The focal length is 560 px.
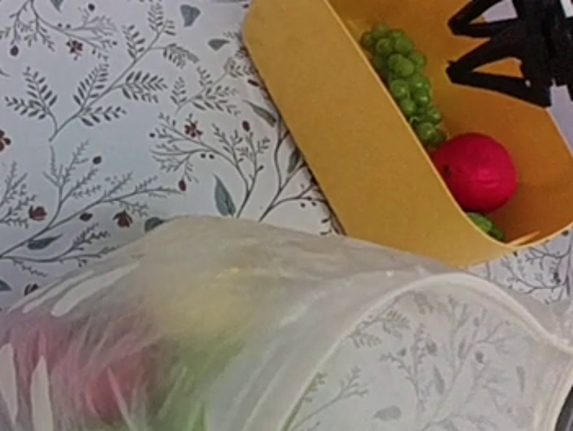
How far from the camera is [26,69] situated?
0.36 meters

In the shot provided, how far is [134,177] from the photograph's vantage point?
36.6 centimetres

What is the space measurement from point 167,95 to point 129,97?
0.099 ft

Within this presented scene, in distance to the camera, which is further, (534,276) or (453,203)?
(534,276)

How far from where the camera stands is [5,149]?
1.077 feet

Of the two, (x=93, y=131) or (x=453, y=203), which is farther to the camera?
(x=93, y=131)

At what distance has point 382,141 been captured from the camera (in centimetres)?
36.0

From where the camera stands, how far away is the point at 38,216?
31.9 centimetres

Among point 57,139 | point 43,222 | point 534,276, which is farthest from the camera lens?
point 534,276

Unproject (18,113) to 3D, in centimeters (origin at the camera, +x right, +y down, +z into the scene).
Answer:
(-17.9, -7.3, 34.5)

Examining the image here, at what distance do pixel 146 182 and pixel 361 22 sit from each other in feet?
1.05

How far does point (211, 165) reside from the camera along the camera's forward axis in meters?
0.40

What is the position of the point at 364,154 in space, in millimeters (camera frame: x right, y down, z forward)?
(54, -42, 378)

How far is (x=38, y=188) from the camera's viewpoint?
0.33 metres

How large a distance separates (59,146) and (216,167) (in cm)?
11.4

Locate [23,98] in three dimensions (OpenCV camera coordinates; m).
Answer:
(-0.179, -0.085, 0.352)

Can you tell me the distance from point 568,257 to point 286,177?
1.241 feet

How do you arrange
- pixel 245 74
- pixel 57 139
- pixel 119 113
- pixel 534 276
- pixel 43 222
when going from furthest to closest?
pixel 534 276, pixel 245 74, pixel 119 113, pixel 57 139, pixel 43 222

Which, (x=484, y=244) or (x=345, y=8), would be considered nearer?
(x=484, y=244)

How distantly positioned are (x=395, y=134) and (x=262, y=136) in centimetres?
12.8

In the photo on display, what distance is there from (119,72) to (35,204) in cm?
13.4

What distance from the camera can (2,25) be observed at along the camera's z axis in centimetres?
37.2

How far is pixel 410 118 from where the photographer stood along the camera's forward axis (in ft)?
1.66
